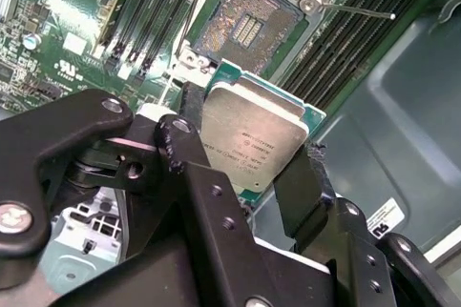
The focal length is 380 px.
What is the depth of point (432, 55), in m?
0.226
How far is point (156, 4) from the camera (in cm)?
24.0
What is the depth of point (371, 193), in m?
0.216
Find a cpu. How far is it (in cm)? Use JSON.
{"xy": [256, 131], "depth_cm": 14.5}
